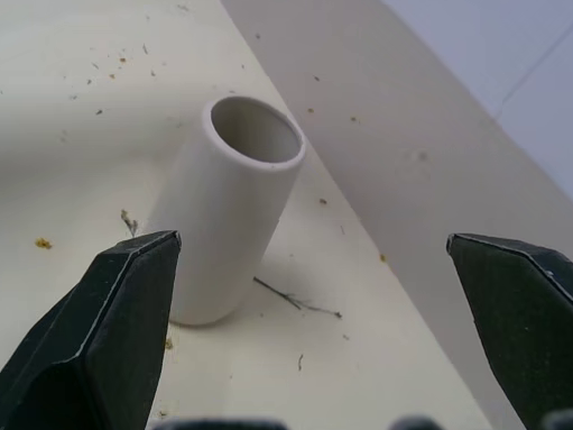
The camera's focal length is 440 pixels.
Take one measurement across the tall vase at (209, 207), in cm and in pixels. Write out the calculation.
Physical size ≈ 6.9 cm
Endpoints: (164, 186), (271, 236)
Apparent size = sqrt((271 - 164)^2 + (236 - 186)^2) = 118 px
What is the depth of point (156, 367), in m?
0.084
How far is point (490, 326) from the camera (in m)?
0.086
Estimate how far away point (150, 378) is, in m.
0.080
